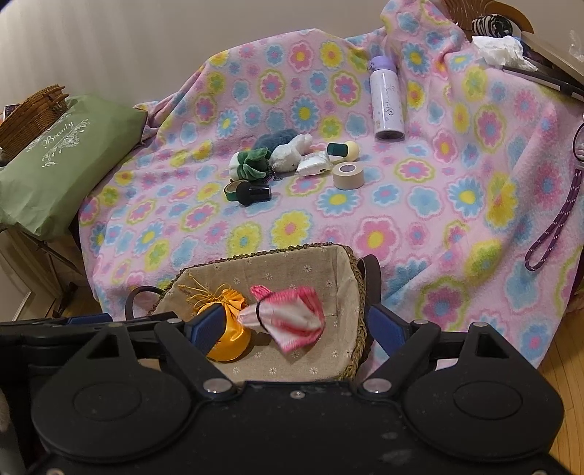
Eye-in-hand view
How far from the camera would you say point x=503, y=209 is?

about 0.219 m

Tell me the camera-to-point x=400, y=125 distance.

about 0.474 m

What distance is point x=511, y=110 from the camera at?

about 0.220 m

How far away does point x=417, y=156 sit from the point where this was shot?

about 0.429 m

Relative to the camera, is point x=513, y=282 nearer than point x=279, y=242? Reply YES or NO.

YES

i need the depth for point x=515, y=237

about 0.221 m

